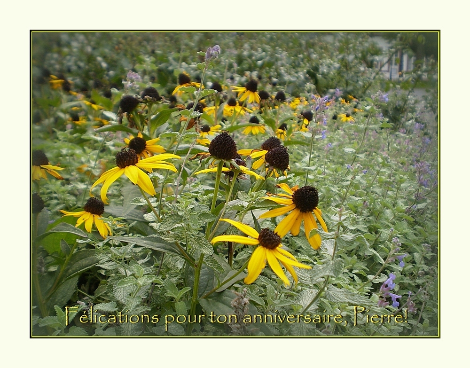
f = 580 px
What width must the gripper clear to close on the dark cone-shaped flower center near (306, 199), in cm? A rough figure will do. 2 centimetres
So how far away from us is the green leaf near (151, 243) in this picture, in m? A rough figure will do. 0.43 metres
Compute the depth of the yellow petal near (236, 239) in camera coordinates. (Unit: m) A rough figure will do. 0.41 metres
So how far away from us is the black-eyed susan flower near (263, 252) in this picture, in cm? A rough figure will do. 41 centimetres
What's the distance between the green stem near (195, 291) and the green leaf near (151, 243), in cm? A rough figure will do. 6 centimetres
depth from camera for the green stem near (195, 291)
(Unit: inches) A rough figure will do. 18 inches
